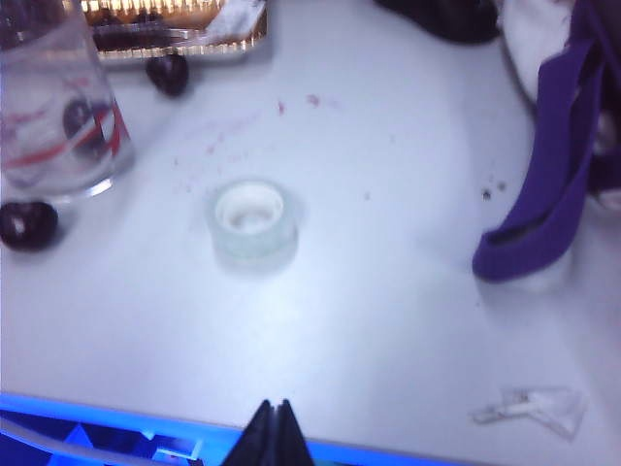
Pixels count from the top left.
Which of these two is further from the camera: point column 9, row 412, point column 342, row 82?
Answer:
Probably point column 342, row 82.
If you measured straight from point column 312, row 85 to point column 9, row 412 with a ruler, what would you get?
Answer:
Just about 26.8 centimetres.
Is point column 169, row 200 farther from the camera than point column 32, row 100? Yes or no?
Answer:
Yes
How much distance lies between point column 169, row 200 and point column 363, row 157, point to point?
Answer:
12.1 centimetres
Looking at this photo, is point column 312, row 85 or point column 363, row 157 farther from where the picture was taken?
Answer:
It's point column 312, row 85.
Determine the distance from point column 550, row 132 to point column 342, row 82.
Answer:
Somewhere around 15.6 centimetres.
How far does the camera sit from point column 550, row 132?
Answer:
23.5 centimetres.
